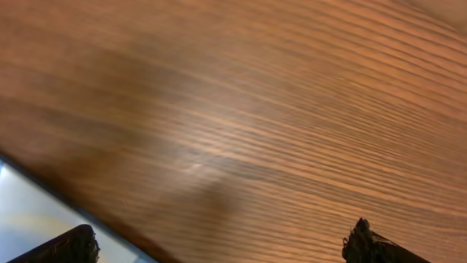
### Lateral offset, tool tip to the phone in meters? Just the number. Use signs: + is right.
-0.112

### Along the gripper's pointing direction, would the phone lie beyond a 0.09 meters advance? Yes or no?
No

